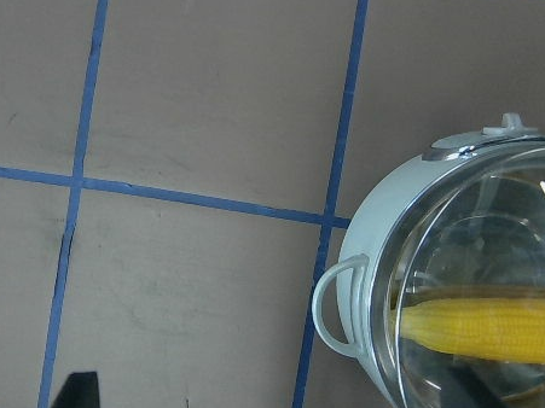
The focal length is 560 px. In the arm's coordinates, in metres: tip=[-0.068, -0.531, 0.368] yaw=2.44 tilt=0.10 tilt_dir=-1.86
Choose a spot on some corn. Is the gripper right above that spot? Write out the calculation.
Corn: at (499, 330)
Spot straight below the gripper: (251, 238)
Error right in the image ≈ 0.189 m
Error up in the image ≈ -0.061 m
Image right, in the arm's axes = (cos(yaw), sin(yaw)) = (cos(2.44), sin(2.44)) = (-0.764, 0.645)
Image up, in the arm's axes = (-sin(yaw), cos(yaw)) = (-0.645, -0.764)
Move = error right × image right + error up × image up = 0.189 × (-0.764, 0.645) + (-0.061) × (-0.645, -0.764) = (-0.105, 0.169) m
Target = tip + move = (-0.068, -0.531) + (-0.105, 0.169) = (-0.173, -0.362) m
Distance to move = √((-0.105)² + 0.169²) = 0.199 m
Lined up (within 0.02 m)? 0.199 ≥ 0.02, so no
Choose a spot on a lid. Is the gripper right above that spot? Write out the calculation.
Lid: at (499, 299)
Spot straight below the gripper: (251, 238)
Error right in the image ≈ 0.197 m
Error up in the image ≈ -0.041 m
Image right, in the arm's axes = (cos(yaw), sin(yaw)) = (cos(2.44), sin(2.44)) = (-0.764, 0.645)
Image up, in the arm's axes = (-sin(yaw), cos(yaw)) = (-0.645, -0.764)
Move = error right × image right + error up × image up = 0.197 × (-0.764, 0.645) + (-0.041) × (-0.645, -0.764) = (-0.124, 0.158) m
Target = tip + move = (-0.068, -0.531) + (-0.124, 0.158) = (-0.192, -0.373) m
Distance to move = √((-0.124)² + 0.158²) = 0.201 m
Lined up (within 0.02 m)? 0.201 ≥ 0.02, so no
